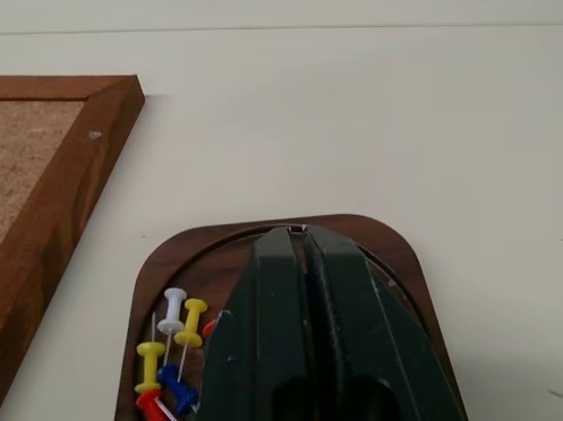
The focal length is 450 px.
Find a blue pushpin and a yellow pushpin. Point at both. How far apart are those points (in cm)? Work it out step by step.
Blue pushpin: at (185, 394), depth ≈ 12.4 cm
Yellow pushpin: at (187, 337), depth ≈ 13.3 cm
Difference across the image ≈ 1.3 cm
Depth difference = 13.3 - 12.4 = 0.9 cm
Straight-line distance = sqrt(difference across the image^2 + depth difference^2) = sqrt(1.3^2 + 0.9^2) = 1.6 cm
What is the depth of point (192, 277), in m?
0.149
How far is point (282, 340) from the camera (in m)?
0.062
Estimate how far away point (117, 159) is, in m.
0.199
